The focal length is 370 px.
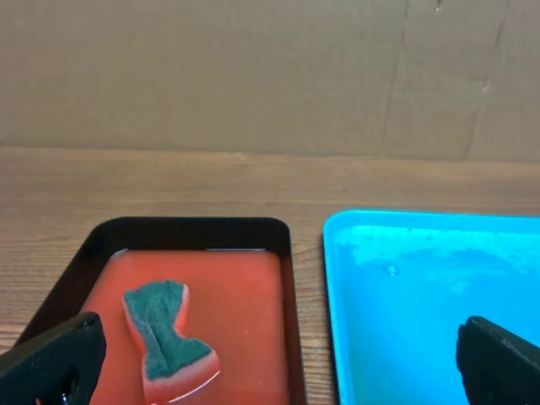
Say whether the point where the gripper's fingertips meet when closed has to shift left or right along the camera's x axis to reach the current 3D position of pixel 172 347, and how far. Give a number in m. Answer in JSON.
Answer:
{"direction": "left", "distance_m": 0.068}

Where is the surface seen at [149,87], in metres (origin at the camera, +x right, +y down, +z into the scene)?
(-0.192, -0.183, 0.586)

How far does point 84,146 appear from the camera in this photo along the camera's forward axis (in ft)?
2.10

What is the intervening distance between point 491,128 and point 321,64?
0.988 ft

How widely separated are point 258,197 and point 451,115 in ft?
1.15

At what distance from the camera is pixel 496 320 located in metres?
0.30

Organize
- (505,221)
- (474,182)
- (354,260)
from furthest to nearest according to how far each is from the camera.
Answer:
1. (474,182)
2. (505,221)
3. (354,260)

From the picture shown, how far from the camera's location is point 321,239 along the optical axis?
40.9 centimetres

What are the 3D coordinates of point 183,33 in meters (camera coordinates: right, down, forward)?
(-0.127, -0.251, 0.544)

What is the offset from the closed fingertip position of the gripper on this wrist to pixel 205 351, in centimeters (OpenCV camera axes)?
(-4.6, 6.7, 15.3)

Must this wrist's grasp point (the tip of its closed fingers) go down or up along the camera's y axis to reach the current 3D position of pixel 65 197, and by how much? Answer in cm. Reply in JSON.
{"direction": "up", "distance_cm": 4.1}

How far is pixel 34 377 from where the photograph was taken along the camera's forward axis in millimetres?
71

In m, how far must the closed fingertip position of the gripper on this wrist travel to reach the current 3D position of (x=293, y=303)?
0.20

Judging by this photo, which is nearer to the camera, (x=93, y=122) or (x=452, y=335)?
(x=452, y=335)

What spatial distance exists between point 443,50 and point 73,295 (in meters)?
0.57

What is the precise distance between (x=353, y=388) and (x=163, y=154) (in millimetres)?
471

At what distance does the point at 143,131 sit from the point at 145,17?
0.576 ft

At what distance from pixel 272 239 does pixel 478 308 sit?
0.651ft

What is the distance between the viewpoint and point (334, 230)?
1.328 ft

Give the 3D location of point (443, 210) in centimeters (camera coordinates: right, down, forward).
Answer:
(22.4, 1.1, 46.2)

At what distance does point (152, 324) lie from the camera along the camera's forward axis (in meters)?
0.27

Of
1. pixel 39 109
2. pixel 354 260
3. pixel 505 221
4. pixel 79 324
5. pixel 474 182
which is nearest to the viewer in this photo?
pixel 79 324

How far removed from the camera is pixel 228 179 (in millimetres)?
530

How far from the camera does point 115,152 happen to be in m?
0.61

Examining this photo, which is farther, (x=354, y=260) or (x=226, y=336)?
(x=354, y=260)

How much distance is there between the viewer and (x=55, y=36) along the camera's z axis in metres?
0.56

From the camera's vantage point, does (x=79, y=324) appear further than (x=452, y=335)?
No
